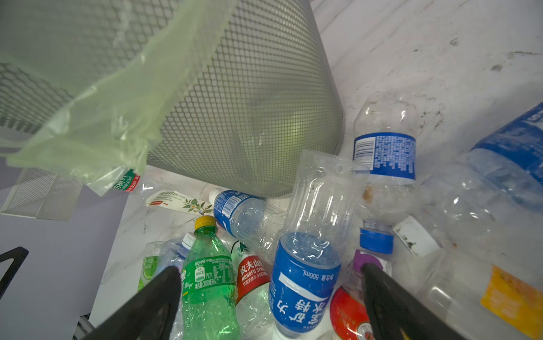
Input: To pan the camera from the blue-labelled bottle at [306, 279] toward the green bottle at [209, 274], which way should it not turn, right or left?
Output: right
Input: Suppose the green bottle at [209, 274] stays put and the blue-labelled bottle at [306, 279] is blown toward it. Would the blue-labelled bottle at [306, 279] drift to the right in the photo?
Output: no
